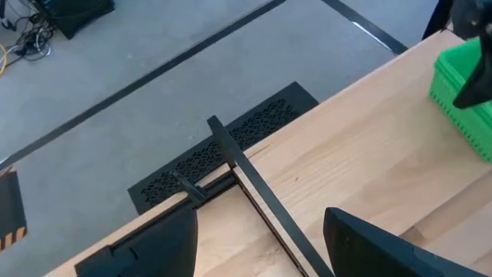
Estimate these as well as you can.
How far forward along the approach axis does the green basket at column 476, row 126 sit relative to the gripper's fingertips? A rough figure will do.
0.27 meters
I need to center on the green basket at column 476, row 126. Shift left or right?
Right
